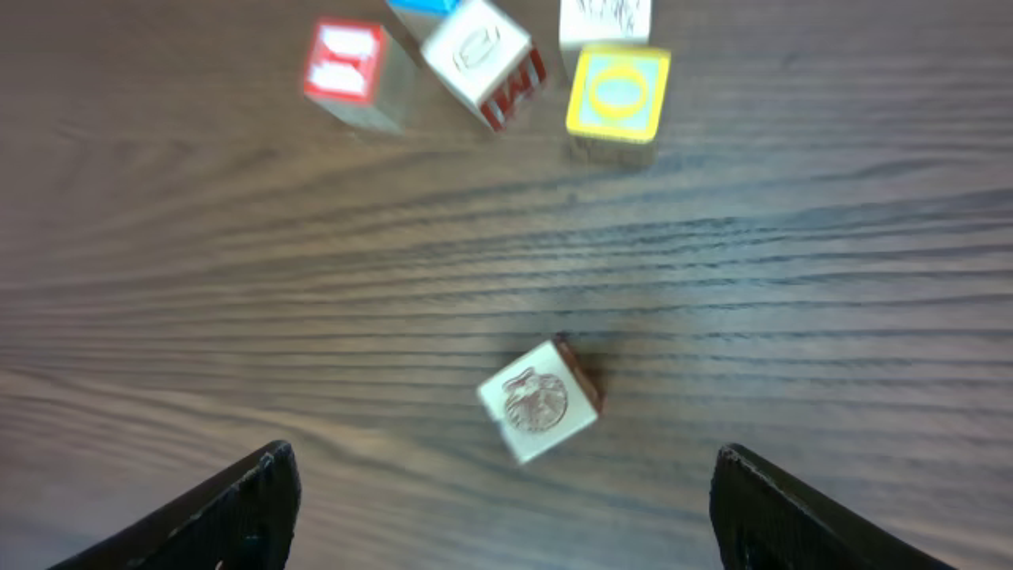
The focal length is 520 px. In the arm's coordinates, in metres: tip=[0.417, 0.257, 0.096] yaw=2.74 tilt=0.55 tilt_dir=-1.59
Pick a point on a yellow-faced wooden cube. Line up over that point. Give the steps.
Yellow-faced wooden cube: pixel (621, 79)
Going straight down, the gripper lands at: (552, 408)
Offset right in the image ≈ 0.023 m
Offset up in the image ≈ 0.107 m
Image right, in the arm's axes = (cos(yaw), sin(yaw)) = (cos(2.74), sin(2.74)) = (-0.920, 0.391)
Image up, in the arm's axes = (-sin(yaw), cos(yaw)) = (-0.391, -0.920)
Move = offset right × image right + offset up × image up = 0.023 × (-0.920, 0.391) + 0.107 × (-0.391, -0.920) = (-0.063, -0.089) m
Target = tip + move = (0.417, 0.257) + (-0.063, -0.089) = (0.354, 0.168) m
Length of the move = √((-0.063)² + (-0.089)²) = 0.109 m
Already lined up (within 0.02 m)? 0.109 ≥ 0.02, so no
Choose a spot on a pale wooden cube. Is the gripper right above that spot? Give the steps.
Pale wooden cube: pixel (540, 398)
Going straight down, the gripper lands at: (552, 408)
Offset right in the image ≈ -0.005 m
Offset up in the image ≈ 0.003 m
Image right, in the arm's axes = (cos(yaw), sin(yaw)) = (cos(2.74), sin(2.74)) = (-0.920, 0.391)
Image up, in the arm's axes = (-sin(yaw), cos(yaw)) = (-0.391, -0.920)
Move = offset right × image right + offset up × image up = -0.005 × (-0.920, 0.391) + 0.003 × (-0.391, -0.920) = (0.003, -0.005) m
Target = tip + move = (0.417, 0.257) + (0.003, -0.005) = (0.420, 0.252) m
Length of the move = √(0.003² + (-0.005)²) = 0.006 m
Lined up (within 0.02 m)? 0.006 < 0.02, so yes
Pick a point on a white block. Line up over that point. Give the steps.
White block: pixel (627, 29)
Going straight down, the gripper lands at: (552, 408)
Offset right in the image ≈ 0.025 m
Offset up in the image ≈ 0.125 m
Image right, in the arm's axes = (cos(yaw), sin(yaw)) = (cos(2.74), sin(2.74)) = (-0.920, 0.391)
Image up, in the arm's axes = (-sin(yaw), cos(yaw)) = (-0.391, -0.920)
Move = offset right × image right + offset up × image up = 0.025 × (-0.920, 0.391) + 0.125 × (-0.391, -0.920) = (-0.072, -0.105) m
Target = tip + move = (0.417, 0.257) + (-0.072, -0.105) = (0.345, 0.152) m
Length of the move = √((-0.072)² + (-0.105)²) = 0.127 m
Already lined up (within 0.02 m)? 0.127 ≥ 0.02, so no
